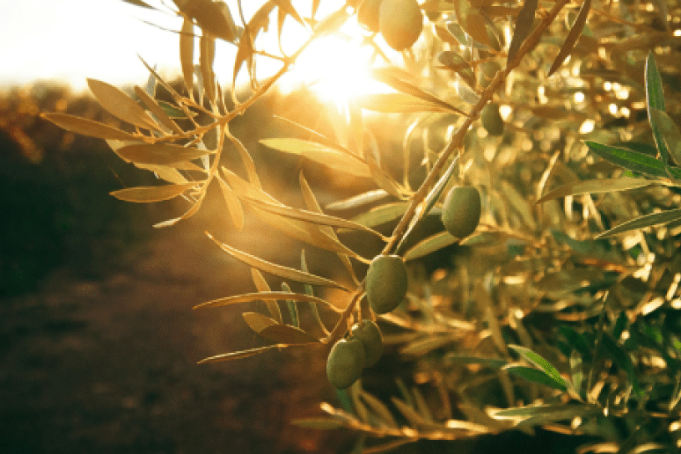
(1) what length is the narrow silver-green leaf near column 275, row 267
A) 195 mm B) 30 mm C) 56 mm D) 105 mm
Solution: C
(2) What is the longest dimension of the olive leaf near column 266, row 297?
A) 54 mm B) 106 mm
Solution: A
